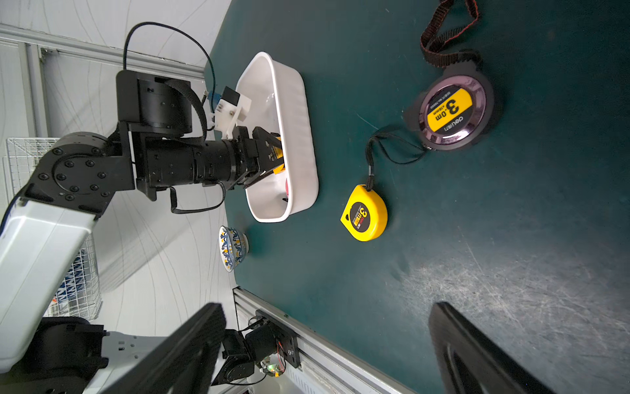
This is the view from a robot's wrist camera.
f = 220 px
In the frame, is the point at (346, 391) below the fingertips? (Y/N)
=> Y.
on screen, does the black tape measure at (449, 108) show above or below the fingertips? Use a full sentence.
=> In the shot, the black tape measure at (449, 108) is above the fingertips.
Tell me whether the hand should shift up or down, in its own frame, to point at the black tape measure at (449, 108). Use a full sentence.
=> In the gripper's frame, pointing straight at the black tape measure at (449, 108) requires the gripper to move up.
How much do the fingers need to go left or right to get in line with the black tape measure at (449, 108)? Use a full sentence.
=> With respect to the gripper tips, the lateral displacement of the black tape measure at (449, 108) is 100 millimeters to the right.
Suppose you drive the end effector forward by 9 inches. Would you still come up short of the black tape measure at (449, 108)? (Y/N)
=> N
